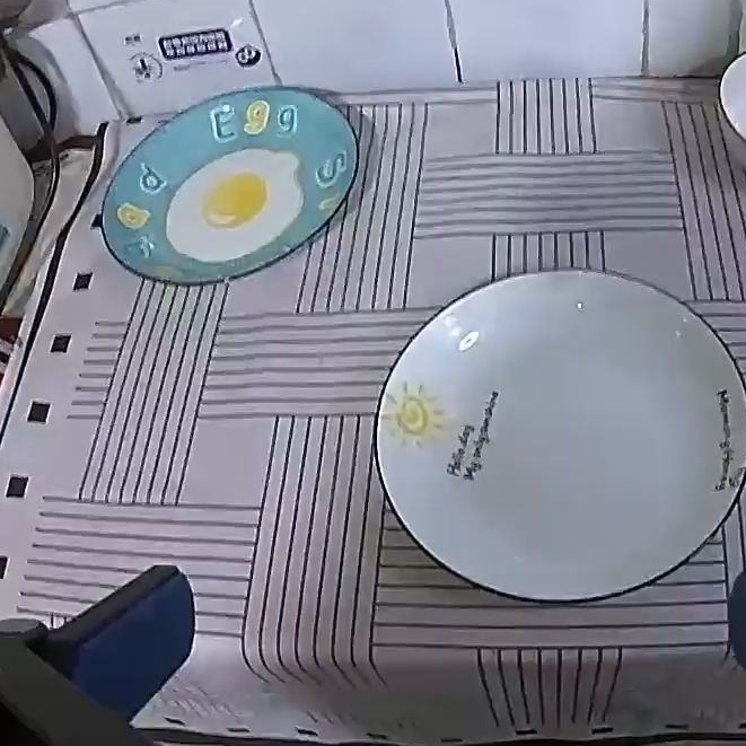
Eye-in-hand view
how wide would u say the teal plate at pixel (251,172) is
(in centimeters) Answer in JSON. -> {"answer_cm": 20.2}
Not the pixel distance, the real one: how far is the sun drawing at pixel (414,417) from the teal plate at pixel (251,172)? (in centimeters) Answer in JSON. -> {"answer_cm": 27.3}
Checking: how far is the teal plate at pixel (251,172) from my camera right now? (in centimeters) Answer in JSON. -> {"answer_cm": 63.4}
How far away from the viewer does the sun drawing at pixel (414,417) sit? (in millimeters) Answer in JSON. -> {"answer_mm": 481}
